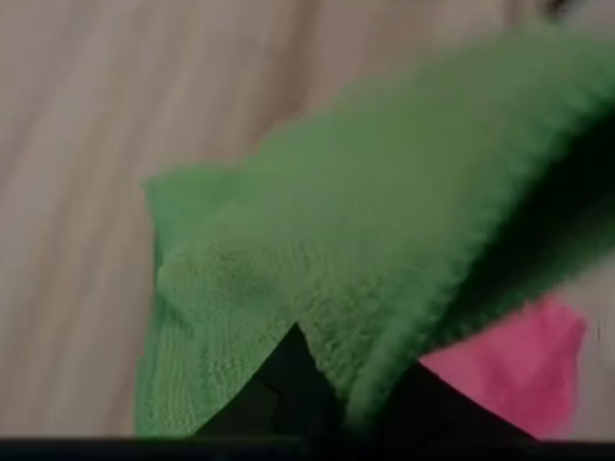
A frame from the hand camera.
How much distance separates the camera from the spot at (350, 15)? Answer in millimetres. 336 millimetres.
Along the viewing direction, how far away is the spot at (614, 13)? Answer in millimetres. 380 millimetres.
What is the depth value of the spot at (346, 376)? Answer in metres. 0.083 metres.
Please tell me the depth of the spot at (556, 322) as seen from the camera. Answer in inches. 11.5 inches.
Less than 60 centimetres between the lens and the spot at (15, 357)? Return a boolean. True
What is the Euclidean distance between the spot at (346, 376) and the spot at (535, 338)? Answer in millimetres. 237 millimetres.
